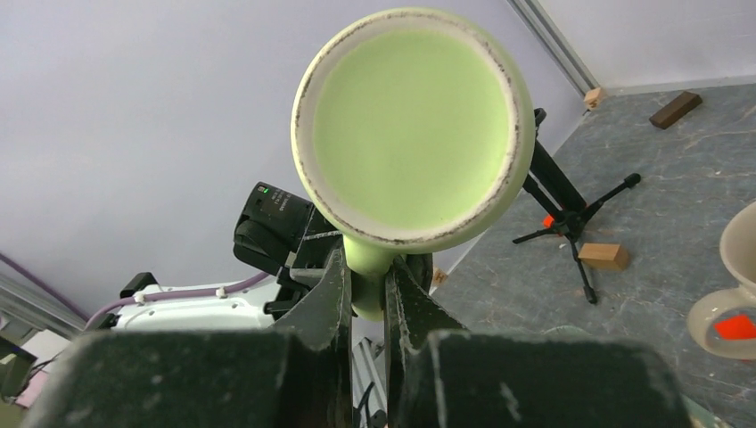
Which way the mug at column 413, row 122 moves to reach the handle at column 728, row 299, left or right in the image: right.
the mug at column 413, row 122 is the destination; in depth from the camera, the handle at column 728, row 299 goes closer
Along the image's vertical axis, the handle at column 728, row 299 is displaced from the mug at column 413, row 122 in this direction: down.
